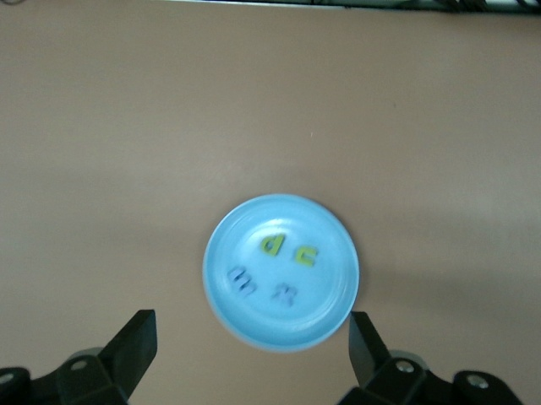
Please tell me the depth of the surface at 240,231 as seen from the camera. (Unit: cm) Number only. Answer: 44.1
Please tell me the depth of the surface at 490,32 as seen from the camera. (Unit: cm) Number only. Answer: 39.3
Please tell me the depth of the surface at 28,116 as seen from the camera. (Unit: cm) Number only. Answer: 50.2
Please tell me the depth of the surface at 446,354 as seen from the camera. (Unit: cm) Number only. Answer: 40.8
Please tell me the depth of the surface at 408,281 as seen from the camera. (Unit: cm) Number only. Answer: 41.4
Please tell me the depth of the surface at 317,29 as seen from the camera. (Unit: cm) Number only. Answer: 42.7
